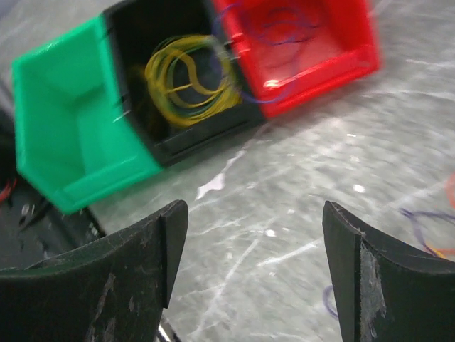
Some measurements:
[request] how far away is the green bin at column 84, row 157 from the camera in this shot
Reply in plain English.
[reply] Estimated at 38.1cm.
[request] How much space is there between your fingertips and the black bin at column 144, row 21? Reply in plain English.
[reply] It measures 30.8cm.
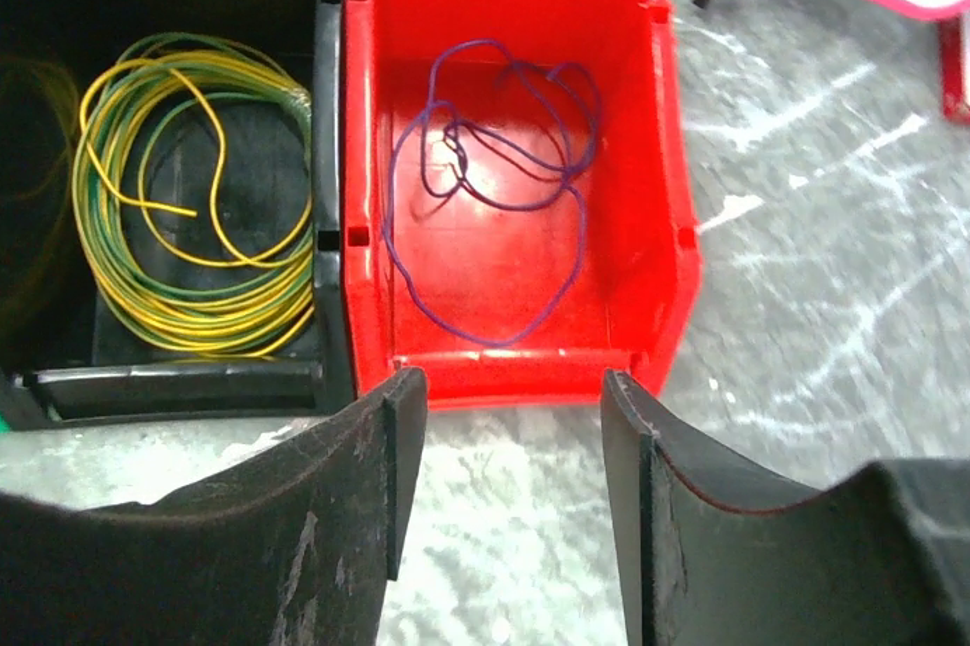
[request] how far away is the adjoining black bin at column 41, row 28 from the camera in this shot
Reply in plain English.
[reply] Estimated at 22.0cm.
